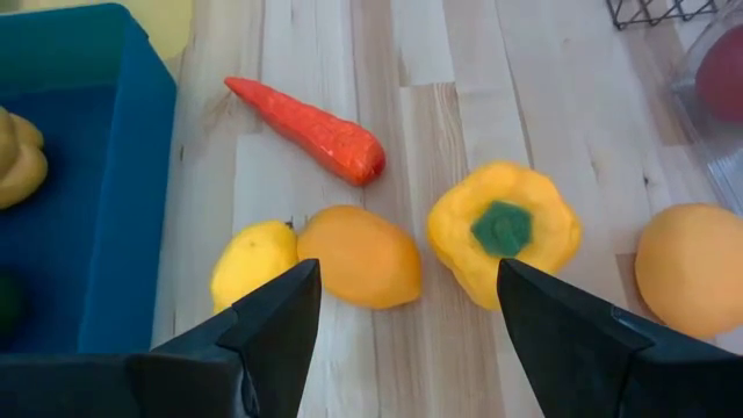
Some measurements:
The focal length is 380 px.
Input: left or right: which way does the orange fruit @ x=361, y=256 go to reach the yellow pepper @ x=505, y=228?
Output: right
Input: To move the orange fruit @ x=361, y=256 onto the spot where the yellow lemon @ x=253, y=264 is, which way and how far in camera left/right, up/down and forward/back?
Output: left: 6.4 cm, down: 0.6 cm, forward: 1.2 cm
